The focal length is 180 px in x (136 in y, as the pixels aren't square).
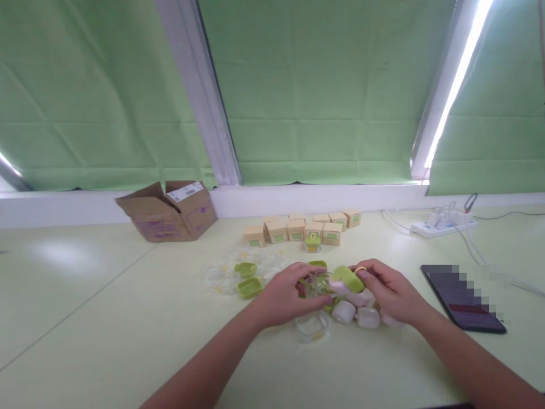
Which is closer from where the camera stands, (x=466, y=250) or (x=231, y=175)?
(x=466, y=250)

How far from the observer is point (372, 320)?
268 millimetres

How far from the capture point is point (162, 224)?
24.29 inches

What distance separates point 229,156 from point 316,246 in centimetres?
52.1

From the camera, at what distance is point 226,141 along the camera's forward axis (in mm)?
696

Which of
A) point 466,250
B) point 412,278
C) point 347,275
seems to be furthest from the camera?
point 412,278

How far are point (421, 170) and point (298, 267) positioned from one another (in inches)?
28.56

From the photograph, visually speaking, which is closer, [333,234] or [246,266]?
[246,266]

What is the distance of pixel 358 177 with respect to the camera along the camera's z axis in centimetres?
75.0

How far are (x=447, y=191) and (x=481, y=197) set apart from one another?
0.404 feet

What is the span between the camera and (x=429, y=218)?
1.655 feet

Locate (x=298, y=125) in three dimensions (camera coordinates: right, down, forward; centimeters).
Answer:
(9.8, -38.6, 68.4)

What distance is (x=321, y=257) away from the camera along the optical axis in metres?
0.482

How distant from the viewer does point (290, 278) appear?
27.3 cm

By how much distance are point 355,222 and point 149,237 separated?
649mm

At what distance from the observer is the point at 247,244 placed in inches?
21.52

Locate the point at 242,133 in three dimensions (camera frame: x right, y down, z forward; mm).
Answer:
(-100, -339, 715)

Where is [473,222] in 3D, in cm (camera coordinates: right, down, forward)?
(65.2, 7.7, 47.6)

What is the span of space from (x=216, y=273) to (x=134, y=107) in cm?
77.3

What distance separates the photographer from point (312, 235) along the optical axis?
1.598 ft

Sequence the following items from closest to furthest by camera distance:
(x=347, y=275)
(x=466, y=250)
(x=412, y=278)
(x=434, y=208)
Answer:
(x=347, y=275), (x=466, y=250), (x=412, y=278), (x=434, y=208)

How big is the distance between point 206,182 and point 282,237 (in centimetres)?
48.6

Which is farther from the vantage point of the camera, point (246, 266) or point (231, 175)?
point (231, 175)
